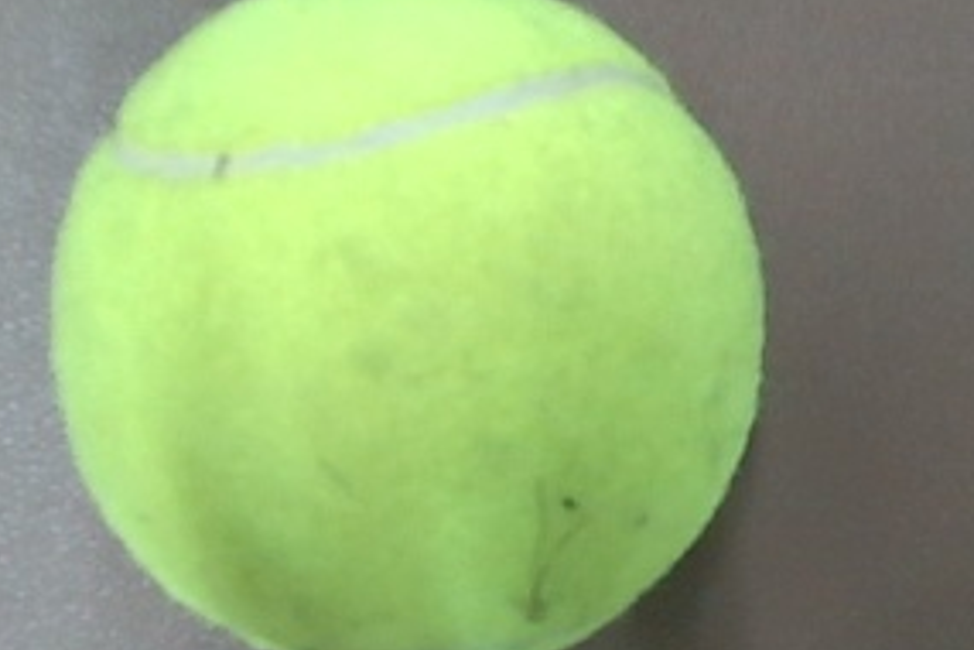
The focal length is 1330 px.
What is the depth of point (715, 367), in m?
0.12
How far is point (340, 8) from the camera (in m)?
0.11
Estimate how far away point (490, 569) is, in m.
0.11
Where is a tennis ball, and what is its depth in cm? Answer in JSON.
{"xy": [411, 299], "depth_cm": 10.7}
